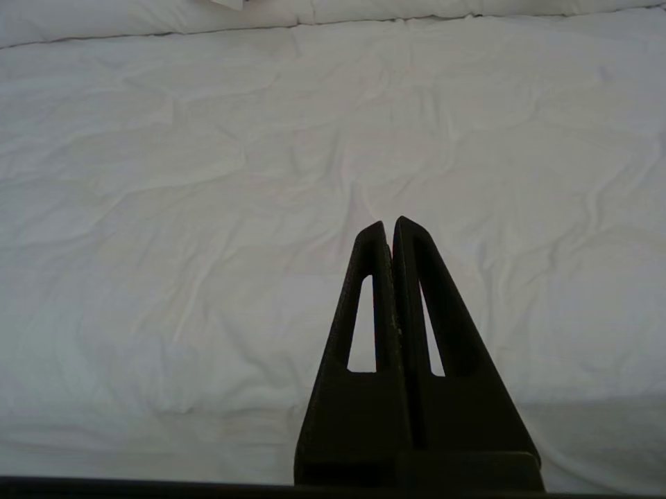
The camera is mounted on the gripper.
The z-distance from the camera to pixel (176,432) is 40.6 cm.
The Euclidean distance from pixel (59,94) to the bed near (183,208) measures 46.7 cm.
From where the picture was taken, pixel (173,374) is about 40.6 cm away.
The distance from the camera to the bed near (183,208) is 56.1 cm.
